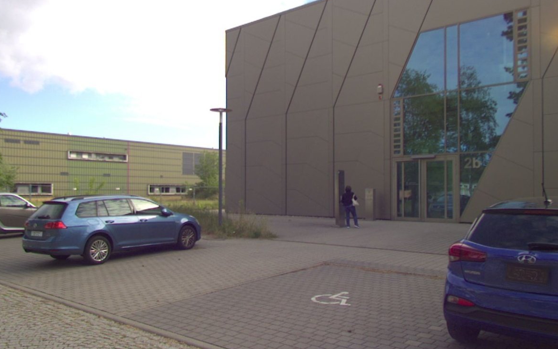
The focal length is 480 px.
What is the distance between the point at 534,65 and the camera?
16.6 meters

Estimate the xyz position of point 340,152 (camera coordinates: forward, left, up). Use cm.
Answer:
(2132, -274, 93)

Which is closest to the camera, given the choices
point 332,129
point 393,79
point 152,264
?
point 152,264

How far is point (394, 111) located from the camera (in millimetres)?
19855

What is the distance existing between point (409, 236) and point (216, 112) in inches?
297

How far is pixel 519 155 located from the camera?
16797 mm

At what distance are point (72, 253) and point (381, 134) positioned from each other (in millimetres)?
13881

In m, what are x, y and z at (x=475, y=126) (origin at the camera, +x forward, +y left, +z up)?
(40.82, -16.50, 3.88)

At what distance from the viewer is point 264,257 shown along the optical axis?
35.2ft

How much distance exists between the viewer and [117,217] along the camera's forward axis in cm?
1065

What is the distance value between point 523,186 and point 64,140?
233ft

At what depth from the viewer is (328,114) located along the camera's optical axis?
21759mm

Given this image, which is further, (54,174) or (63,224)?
(54,174)

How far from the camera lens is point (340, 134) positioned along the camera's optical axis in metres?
21.4

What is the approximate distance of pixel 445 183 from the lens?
18.4 meters

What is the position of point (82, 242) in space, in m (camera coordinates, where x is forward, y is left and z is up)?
(9.79, 4.13, -1.39)

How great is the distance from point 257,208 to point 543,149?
42.5 ft

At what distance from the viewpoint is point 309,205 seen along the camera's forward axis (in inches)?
878

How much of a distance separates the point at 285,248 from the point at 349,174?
936cm

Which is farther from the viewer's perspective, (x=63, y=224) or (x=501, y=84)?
(x=501, y=84)

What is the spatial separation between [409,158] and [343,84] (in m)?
4.57

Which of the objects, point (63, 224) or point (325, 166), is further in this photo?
point (325, 166)

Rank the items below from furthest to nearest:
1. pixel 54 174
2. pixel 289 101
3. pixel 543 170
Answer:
pixel 54 174 > pixel 289 101 > pixel 543 170
